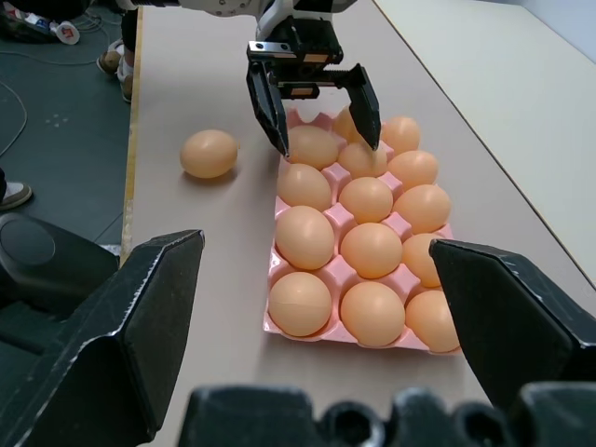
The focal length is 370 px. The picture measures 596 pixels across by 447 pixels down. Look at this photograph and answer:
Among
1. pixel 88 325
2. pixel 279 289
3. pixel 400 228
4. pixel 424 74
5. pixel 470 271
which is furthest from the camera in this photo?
pixel 424 74

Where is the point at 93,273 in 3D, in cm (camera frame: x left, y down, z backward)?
(23.3, 6.2, -42.2)

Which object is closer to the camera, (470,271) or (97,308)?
(97,308)

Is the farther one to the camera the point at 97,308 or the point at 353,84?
the point at 353,84

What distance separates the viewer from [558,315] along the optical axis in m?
0.061

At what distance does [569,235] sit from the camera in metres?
0.349

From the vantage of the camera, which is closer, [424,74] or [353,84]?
[353,84]

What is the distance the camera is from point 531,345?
6.5cm

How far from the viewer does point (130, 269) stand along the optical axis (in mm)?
69

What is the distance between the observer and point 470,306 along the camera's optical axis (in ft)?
0.275

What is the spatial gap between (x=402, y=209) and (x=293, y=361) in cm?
14.2

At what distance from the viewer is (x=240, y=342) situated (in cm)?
23.1

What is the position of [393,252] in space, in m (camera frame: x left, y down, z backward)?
(-0.066, 0.022, -0.244)

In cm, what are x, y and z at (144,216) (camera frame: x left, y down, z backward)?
(11.3, -0.3, -27.8)

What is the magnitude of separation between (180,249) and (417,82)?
1.595 ft

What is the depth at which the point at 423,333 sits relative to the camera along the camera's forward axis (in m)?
0.223

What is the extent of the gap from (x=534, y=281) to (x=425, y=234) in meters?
0.202

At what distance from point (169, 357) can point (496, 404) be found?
6.7 centimetres

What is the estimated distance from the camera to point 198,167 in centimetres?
29.1

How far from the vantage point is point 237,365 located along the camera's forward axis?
0.726ft

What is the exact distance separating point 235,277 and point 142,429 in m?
0.195

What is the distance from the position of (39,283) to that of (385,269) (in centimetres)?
35.0

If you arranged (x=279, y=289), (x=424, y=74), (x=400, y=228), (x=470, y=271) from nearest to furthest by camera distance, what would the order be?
(x=470, y=271), (x=279, y=289), (x=400, y=228), (x=424, y=74)
